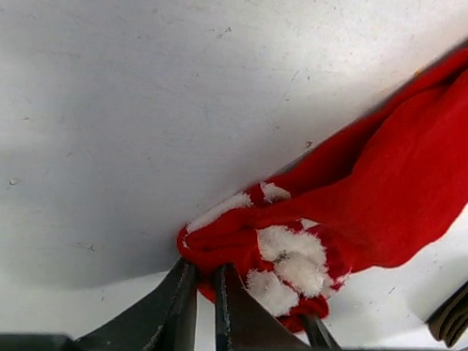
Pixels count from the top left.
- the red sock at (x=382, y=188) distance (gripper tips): 2.7 inches.
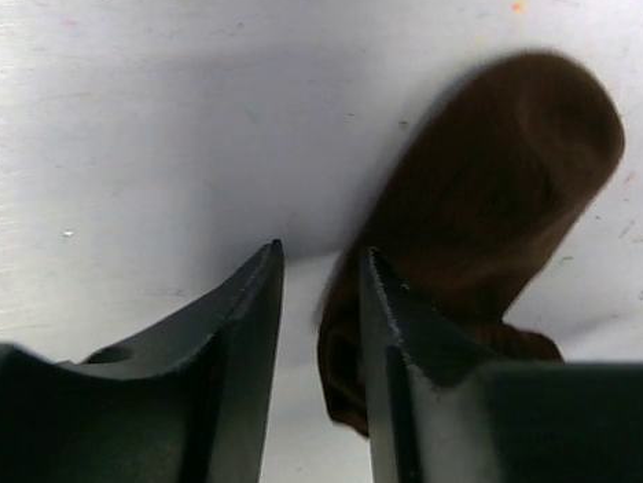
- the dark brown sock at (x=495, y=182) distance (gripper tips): 2.3 inches.
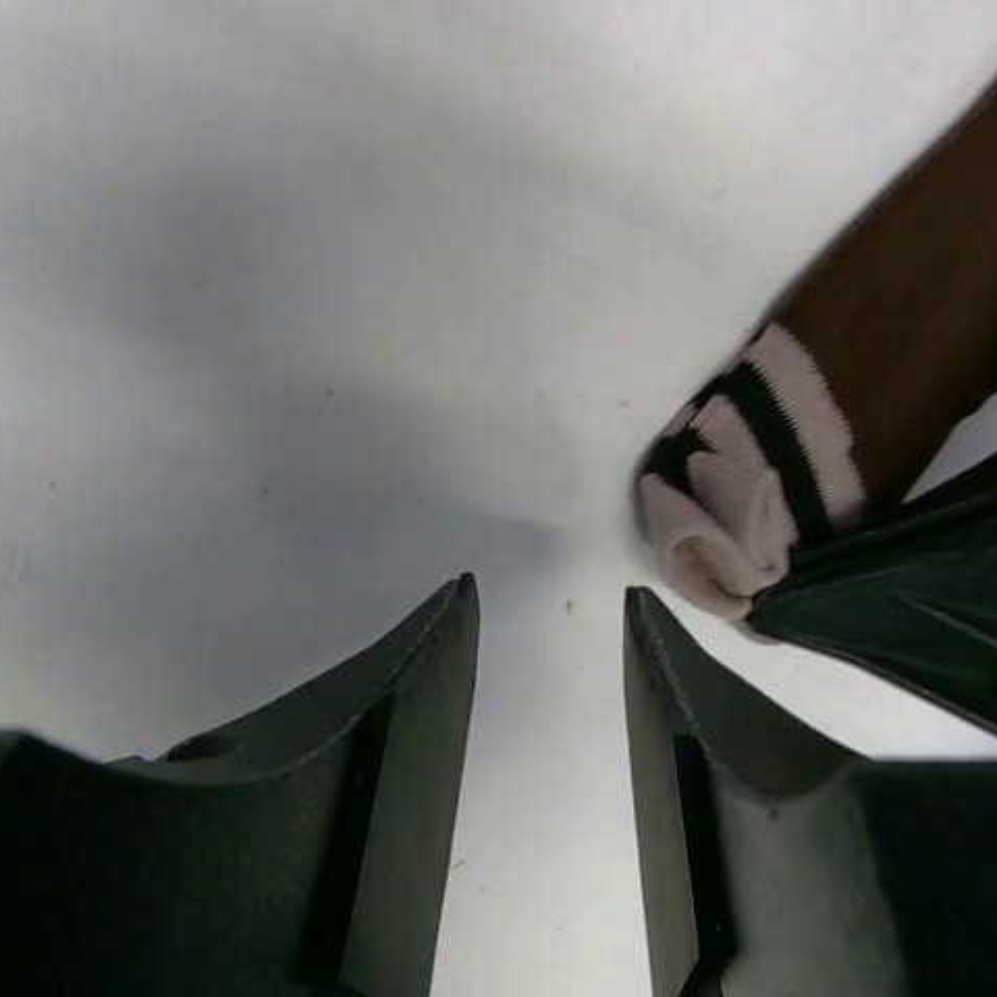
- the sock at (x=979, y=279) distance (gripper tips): 6.2 inches.
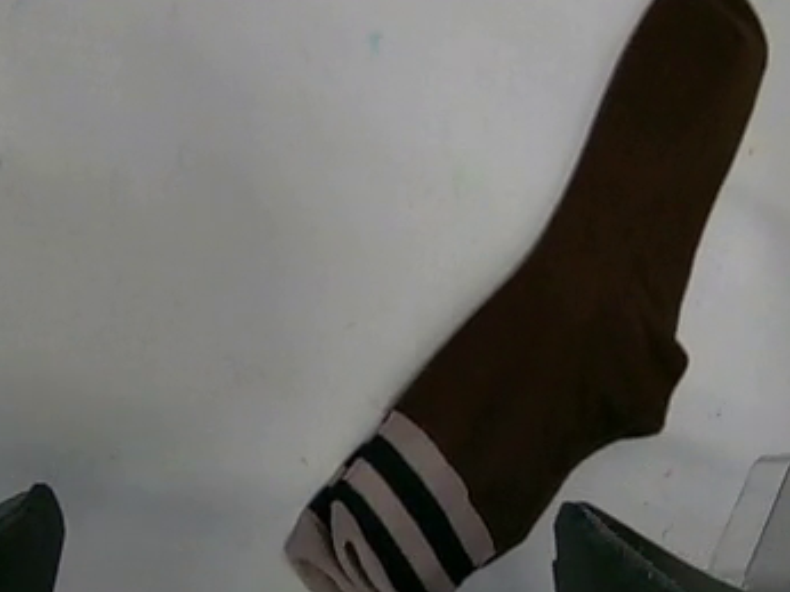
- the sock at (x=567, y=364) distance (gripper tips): 8.9 inches.
